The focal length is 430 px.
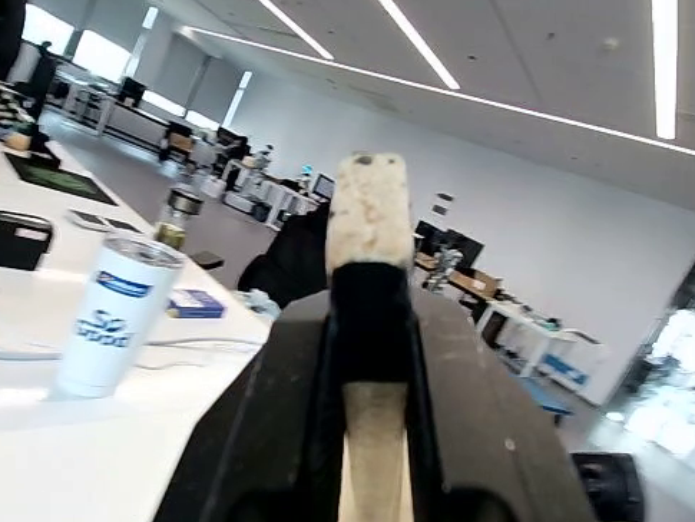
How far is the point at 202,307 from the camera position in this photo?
798 mm

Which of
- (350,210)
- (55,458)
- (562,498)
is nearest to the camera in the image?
(562,498)

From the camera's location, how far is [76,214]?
1028 millimetres

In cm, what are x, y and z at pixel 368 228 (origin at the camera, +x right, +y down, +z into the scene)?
(0.3, -0.5, 6.5)

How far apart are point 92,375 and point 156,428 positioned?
3.51 inches

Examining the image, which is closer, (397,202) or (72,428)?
(397,202)

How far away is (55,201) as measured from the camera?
1045 mm

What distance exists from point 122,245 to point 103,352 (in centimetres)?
11.5

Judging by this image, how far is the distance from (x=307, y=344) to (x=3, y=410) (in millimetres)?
483

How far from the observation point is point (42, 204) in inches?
38.72

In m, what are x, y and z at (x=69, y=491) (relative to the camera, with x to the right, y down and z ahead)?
(-0.228, 0.190, 0.365)

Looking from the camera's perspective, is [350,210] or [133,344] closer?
[350,210]

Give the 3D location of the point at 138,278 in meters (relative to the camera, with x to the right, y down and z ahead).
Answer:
(-0.215, 0.019, 0.459)

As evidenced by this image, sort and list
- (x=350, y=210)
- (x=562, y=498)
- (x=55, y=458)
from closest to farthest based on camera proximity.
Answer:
1. (x=562, y=498)
2. (x=350, y=210)
3. (x=55, y=458)

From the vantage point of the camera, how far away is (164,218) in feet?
2.791

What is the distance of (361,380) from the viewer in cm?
7.2

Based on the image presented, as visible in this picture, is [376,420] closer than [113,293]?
Yes

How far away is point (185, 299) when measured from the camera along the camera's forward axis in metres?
0.796

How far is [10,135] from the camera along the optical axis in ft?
4.301

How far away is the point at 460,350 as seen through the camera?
6.8 cm

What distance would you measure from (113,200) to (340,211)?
1402mm

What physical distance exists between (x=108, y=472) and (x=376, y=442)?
0.420 metres

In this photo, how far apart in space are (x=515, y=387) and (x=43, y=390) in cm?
54.0
